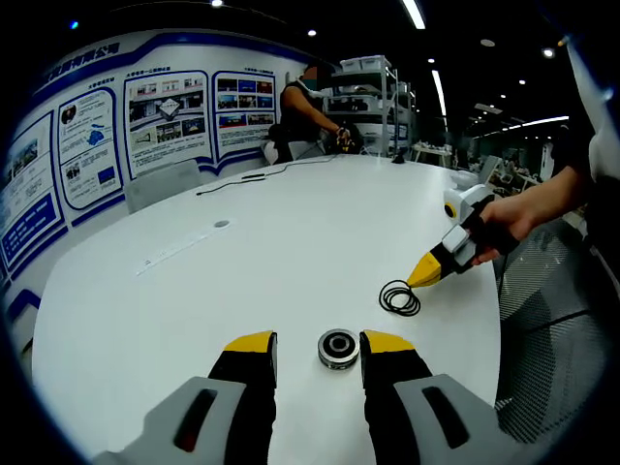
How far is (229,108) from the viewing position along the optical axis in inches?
72.22

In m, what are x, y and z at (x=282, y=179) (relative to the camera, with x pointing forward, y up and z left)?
(0.876, 0.256, 0.151)

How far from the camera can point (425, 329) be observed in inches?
7.93

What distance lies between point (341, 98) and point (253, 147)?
1.278 meters

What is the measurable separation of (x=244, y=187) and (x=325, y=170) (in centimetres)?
45.0

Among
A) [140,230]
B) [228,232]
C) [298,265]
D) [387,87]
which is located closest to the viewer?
[298,265]

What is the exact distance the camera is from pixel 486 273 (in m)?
0.270

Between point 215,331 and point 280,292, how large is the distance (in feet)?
0.347

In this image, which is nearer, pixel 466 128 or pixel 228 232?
pixel 228 232

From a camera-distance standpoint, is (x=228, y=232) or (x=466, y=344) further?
(x=228, y=232)

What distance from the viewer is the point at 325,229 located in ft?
1.435

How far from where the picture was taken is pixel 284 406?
0.449 feet

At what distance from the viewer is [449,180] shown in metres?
0.913

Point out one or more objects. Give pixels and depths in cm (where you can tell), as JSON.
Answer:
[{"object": "person", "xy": [311, 108]}, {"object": "wheel", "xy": [339, 349], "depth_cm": 17.4}]

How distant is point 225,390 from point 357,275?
0.876 feet

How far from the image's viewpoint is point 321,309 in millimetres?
245

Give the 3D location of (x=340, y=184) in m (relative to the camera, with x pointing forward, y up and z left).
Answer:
(0.767, 0.203, -0.092)

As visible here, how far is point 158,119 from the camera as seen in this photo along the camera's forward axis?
125.1cm
